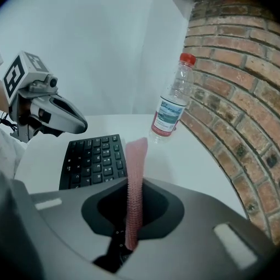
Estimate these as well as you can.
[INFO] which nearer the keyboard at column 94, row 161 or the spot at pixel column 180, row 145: The keyboard at column 94, row 161
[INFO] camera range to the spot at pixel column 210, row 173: 19 cm
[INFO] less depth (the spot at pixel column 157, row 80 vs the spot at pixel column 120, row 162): The spot at pixel column 120, row 162
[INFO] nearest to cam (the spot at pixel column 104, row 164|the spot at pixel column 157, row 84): The spot at pixel column 104, row 164
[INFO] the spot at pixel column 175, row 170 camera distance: 19 cm
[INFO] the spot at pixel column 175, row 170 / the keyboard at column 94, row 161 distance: 18 cm
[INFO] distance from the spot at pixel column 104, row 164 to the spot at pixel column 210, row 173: 28 cm
